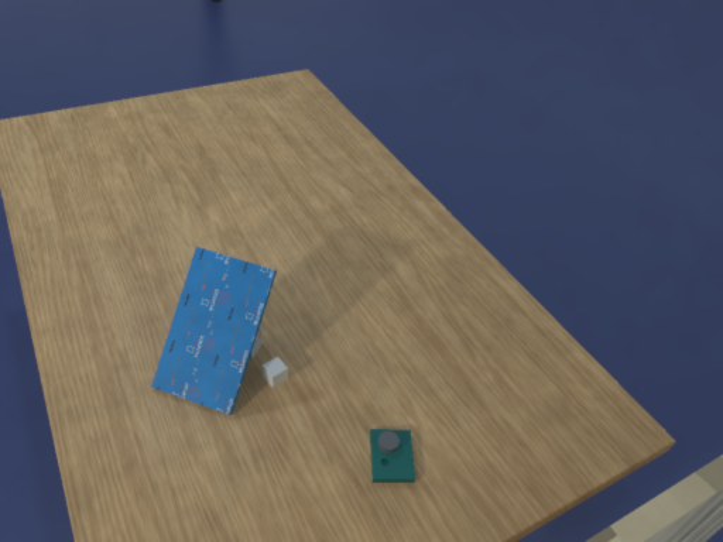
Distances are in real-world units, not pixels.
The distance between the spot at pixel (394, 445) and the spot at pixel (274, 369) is 0.206 meters.
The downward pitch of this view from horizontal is 44°.
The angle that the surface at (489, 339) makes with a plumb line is 90°.
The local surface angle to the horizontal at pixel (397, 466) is 0°.
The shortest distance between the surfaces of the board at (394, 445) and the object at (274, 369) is 0.149 meters.
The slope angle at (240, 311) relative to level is 42°.
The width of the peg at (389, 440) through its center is 0.028 meters.
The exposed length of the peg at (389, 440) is 0.010 meters.
